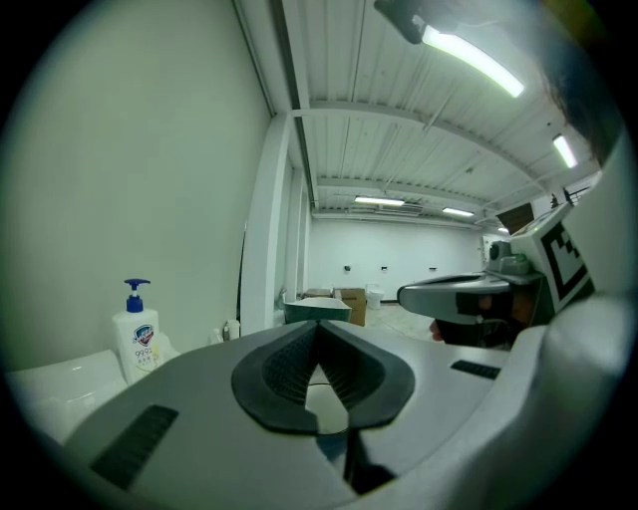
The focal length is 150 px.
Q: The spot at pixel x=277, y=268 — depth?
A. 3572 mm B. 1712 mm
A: B.
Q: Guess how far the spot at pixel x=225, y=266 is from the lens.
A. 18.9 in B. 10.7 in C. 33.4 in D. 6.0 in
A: C.
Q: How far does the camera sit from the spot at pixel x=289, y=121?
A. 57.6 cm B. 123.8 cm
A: B.
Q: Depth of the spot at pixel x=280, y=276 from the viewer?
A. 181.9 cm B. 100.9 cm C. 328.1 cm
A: A.
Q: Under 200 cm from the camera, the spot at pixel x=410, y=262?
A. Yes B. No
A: B.
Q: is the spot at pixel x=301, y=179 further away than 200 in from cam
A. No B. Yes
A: A.
